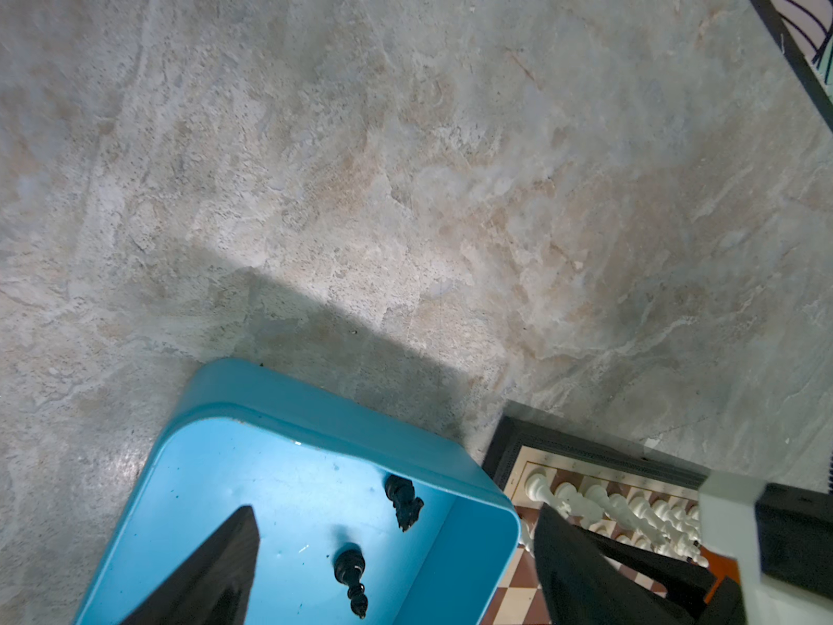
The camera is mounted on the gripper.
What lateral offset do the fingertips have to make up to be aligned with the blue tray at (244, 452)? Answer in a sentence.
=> Relative to the jaws, the side-to-side position of the blue tray at (244, 452) is 7.9 centimeters to the left.
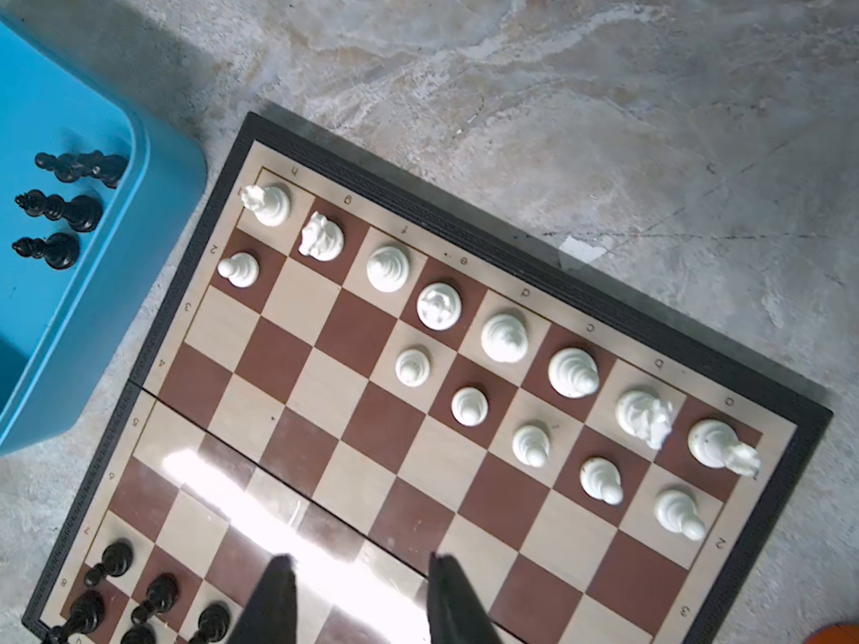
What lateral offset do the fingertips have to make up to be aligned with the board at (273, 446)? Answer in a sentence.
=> Relative to the jaws, the side-to-side position of the board at (273, 446) is 3.9 centimeters to the left.
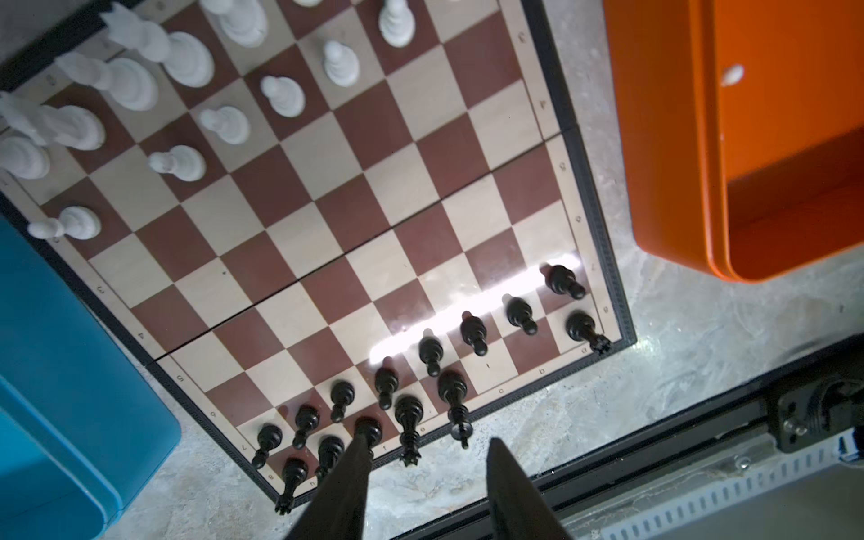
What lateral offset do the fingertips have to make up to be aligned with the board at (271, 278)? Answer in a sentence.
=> Relative to the jaws, the side-to-side position of the board at (271, 278) is 8.8 centimeters to the left.
